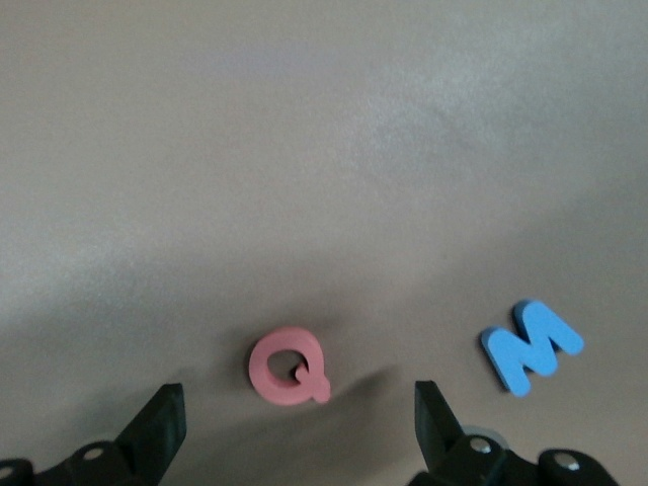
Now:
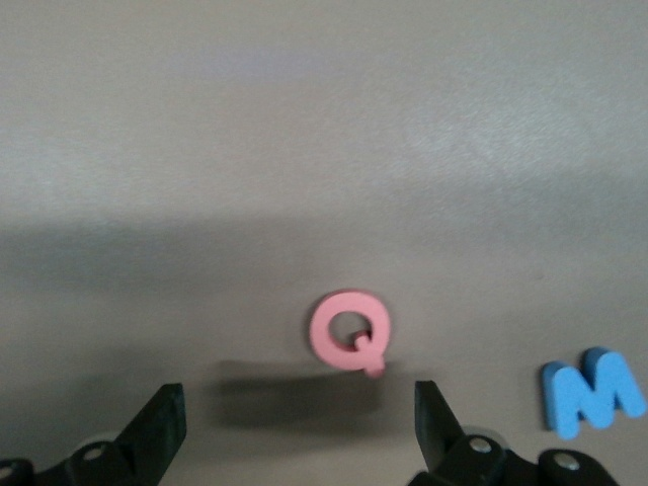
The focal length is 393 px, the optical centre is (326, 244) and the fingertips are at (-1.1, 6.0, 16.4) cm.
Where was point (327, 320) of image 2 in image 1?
[263, 365]
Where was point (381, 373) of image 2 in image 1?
[329, 394]
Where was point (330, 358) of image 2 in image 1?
[278, 398]
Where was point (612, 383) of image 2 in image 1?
[543, 330]
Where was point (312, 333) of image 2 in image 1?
[253, 382]
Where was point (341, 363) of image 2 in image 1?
[290, 399]
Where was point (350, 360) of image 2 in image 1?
[298, 394]
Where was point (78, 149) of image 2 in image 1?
out of view
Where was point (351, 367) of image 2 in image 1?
[301, 399]
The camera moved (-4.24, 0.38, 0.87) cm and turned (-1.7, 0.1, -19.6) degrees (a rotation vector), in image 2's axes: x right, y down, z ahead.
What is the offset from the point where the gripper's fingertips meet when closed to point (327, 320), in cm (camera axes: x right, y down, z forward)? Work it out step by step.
Match in image 1: (263, 365)
Lens distortion: small
With the camera's turn undone = (263, 365) rotated by (1.7, -0.1, 19.6) degrees = (228, 325)
Shift in x = 228 − 327 = -99 px
Pixels from centre = 228 − 326 = -98 px
Depth = (focal length × move right − pixels from centre × move ahead) ÷ shift = (393 × (-4.24) − (-98) × 0.87) ÷ (-99) = (-1666.32 − (-85.26)) ÷ (-99) = -1581.06 ÷ (-99) = 16.0 cm
Right of the camera = (x − centre x) × depth ÷ focal length = (327 − 326) × 16.0 ÷ 393 = 0.0 cm
Down from the camera = (y − centre y) × depth ÷ focal length = (320 − 244) × 16.0 ÷ 393 = 3.1 cm
Offset = (right, down, depth) − fingertips = (0.0, 3.1, 16.0) − (-1.1, 6.0, 16.4) = (1.1, -2.9, -0.4) cm
Between the fingers? no
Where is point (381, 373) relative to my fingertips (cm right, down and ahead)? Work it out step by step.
Match in image 1: (329, 394)
Lens distortion: small
With the camera's turn undone = (329, 394) rotated by (1.7, -0.1, 19.6) degrees = (280, 373)
Shift in x = 280 − 381 = -101 px
Pixels from centre = 280 − 326 = -46 px
Depth = (focal length × move right − pixels from centre × move ahead) ÷ shift = (393 × (-4.24) − (-46) × 0.87) ÷ (-101) = (-1666.32 − (-40.02)) ÷ (-101) = -1626.3 ÷ (-101) = 16.1 cm
Right of the camera = (x − centre x) × depth ÷ focal length = (381 − 326) × 16.1 ÷ 393 = 2.3 cm
Down from the camera = (y − centre y) × depth ÷ focal length = (373 − 244) × 16.1 ÷ 393 = 5.3 cm
Offset = (right, down, depth) − fingertips = (2.3, 5.3, 16.1) − (-1.1, 6.0, 16.4) = (3.4, -0.7, -0.3) cm
Between the fingers? maybe
